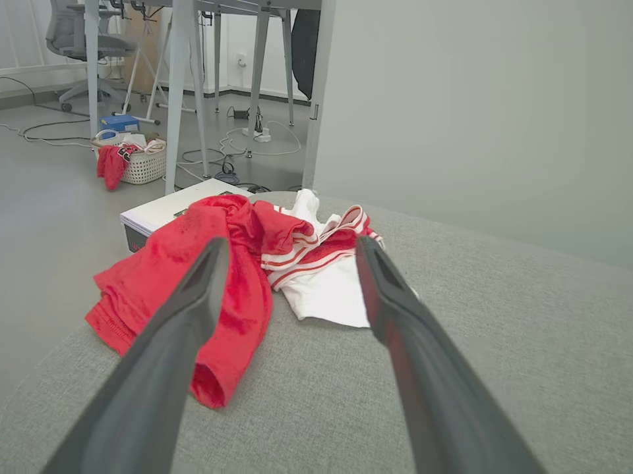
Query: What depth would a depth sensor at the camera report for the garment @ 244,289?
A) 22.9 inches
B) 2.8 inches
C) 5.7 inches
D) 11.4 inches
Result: D
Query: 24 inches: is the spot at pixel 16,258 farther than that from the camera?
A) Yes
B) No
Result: A
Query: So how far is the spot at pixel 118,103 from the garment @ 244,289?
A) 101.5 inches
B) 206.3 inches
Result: A
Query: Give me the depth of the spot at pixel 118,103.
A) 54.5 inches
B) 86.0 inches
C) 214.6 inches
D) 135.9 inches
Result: B
